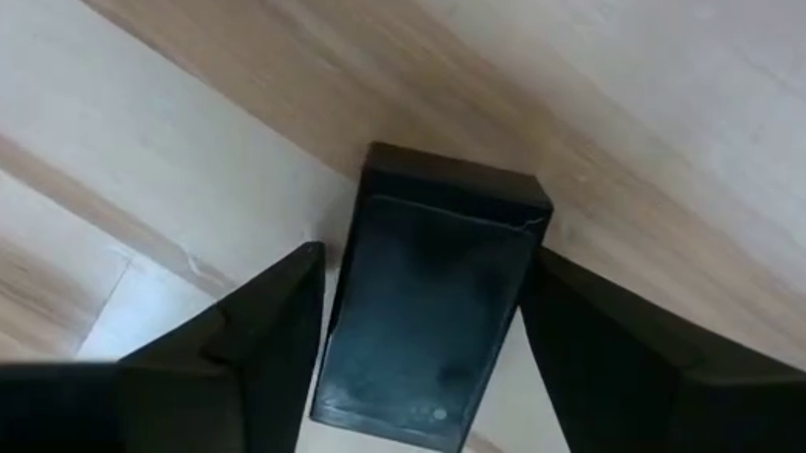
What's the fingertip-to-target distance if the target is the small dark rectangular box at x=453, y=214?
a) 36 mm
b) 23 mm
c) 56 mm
a)
